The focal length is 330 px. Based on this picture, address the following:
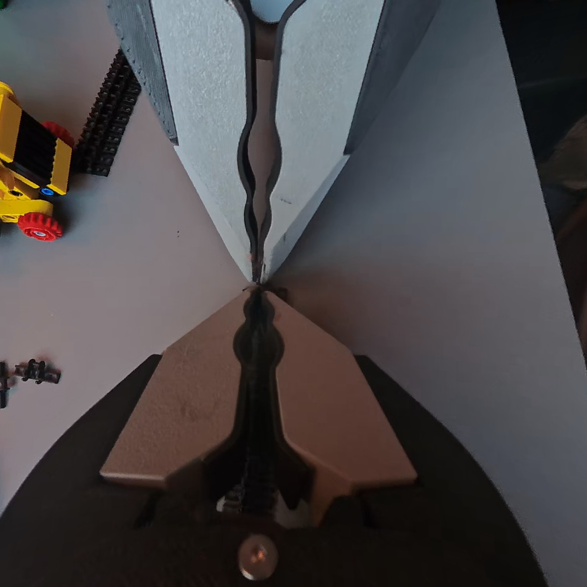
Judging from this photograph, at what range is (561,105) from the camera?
32.0 cm

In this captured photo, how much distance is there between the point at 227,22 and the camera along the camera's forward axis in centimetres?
9.7

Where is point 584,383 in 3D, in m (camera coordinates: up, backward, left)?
(-0.042, -0.160, -0.128)

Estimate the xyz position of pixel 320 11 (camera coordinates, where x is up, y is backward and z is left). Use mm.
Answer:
(73, -96, -6)

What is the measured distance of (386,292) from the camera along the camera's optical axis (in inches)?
6.51

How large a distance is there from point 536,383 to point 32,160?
0.24 m

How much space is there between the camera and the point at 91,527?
0.05m

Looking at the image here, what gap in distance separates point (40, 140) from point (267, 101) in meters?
0.11

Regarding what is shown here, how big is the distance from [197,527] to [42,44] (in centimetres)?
26.4

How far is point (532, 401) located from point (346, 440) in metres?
0.13

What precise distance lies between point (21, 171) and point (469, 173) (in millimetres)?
209

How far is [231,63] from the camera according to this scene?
0.10 meters

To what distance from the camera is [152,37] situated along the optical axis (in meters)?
0.10

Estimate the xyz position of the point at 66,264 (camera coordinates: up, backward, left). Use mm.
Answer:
(13, -156, 114)

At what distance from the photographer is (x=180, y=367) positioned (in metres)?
0.09

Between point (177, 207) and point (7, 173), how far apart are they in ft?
0.23

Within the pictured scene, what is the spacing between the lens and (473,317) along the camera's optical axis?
0.542 ft

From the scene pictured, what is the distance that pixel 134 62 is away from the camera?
0.328 feet
